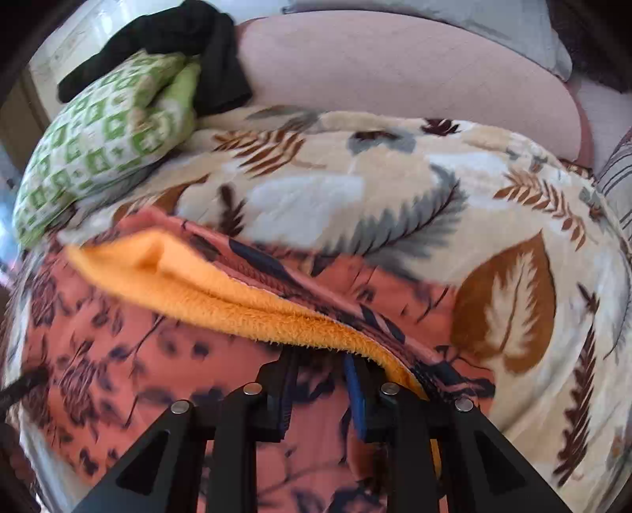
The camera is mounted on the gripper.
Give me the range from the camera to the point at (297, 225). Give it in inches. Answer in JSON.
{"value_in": 7}
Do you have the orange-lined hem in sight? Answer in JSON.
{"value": true}
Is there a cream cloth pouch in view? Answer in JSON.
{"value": false}
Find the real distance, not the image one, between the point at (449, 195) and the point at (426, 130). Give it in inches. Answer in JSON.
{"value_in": 4}
